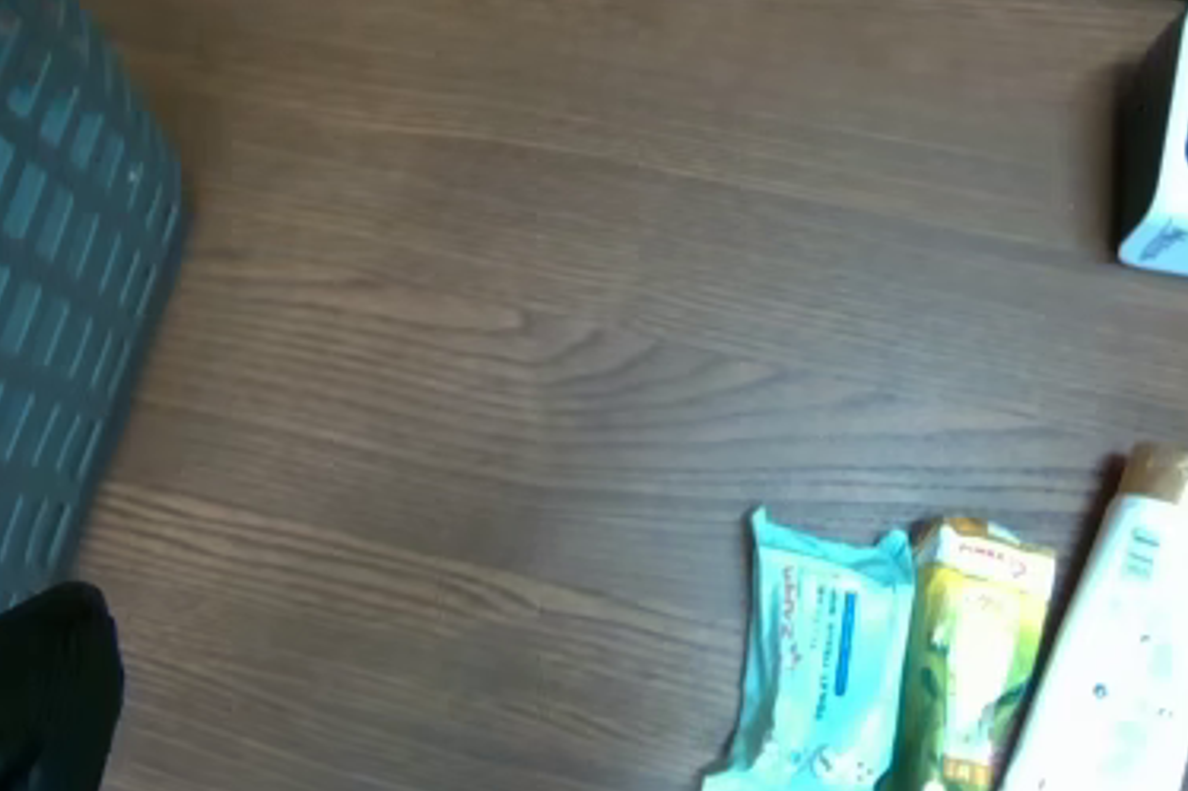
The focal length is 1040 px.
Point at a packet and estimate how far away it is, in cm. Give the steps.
Pixel: (811, 748)
Edge pixels: (746, 658), (897, 683)
Span in pixels = sqrt((897 - 746)^2 + (683 - 658)^2) = 153 px
Real span: about 6.5 cm
Depth = focal length * real span / span in pixels = 1040 * 6.5 / 153 = 44.2 cm
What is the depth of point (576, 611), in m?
0.473
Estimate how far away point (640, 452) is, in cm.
49.5
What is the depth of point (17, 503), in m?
0.392
